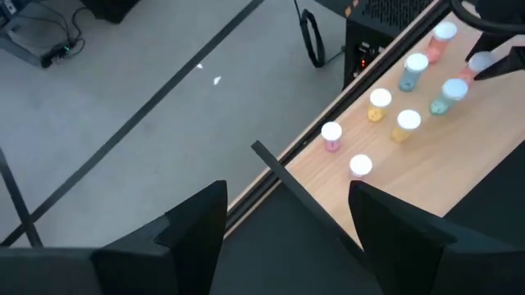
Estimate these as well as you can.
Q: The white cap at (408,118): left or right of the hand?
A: Right
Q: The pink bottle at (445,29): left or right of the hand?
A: Right
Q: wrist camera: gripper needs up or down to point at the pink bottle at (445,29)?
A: Up
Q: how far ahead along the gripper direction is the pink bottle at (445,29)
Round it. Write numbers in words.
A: Twenty-nine centimetres
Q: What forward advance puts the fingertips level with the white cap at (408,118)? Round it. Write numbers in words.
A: Twenty-three centimetres
